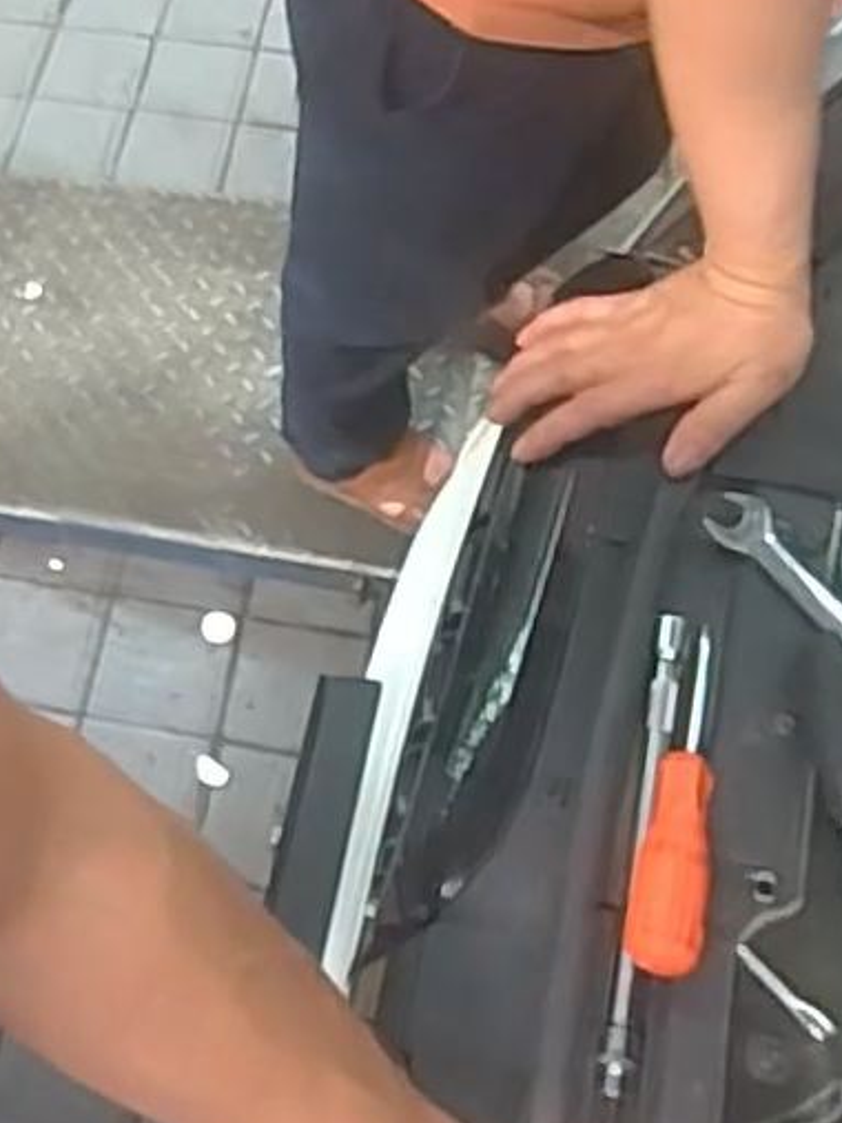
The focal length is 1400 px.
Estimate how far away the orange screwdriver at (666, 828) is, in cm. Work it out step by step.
Opposite edges: (697, 629), (664, 979)
True size across the line of sight ≈ 15.5 cm
Size in pixels = √((697 − 664)² + (979 − 629)²) = 352 px
Depth = focal length × true size ÷ size in pixels = 1400 × 15.5 ÷ 352 = 61.6 cm
